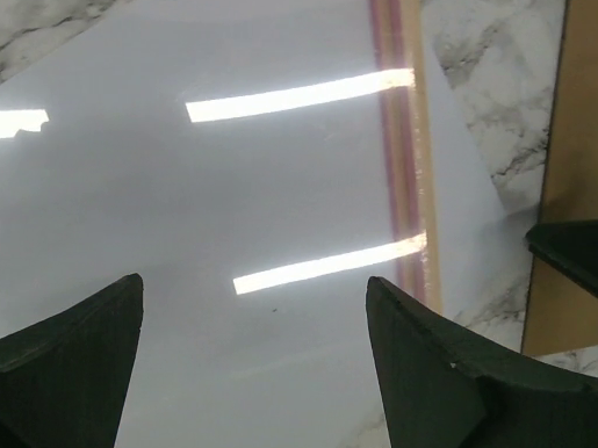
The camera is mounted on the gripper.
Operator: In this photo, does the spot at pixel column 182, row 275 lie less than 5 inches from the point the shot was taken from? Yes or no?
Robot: No
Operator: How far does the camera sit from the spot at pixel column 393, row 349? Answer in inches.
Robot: 4.6
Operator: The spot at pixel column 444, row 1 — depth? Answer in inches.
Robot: 12.4
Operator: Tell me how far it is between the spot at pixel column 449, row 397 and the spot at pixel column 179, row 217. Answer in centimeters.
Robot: 19.0
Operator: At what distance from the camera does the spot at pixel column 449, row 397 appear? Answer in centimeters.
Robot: 8.1
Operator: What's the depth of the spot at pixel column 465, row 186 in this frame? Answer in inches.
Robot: 13.7
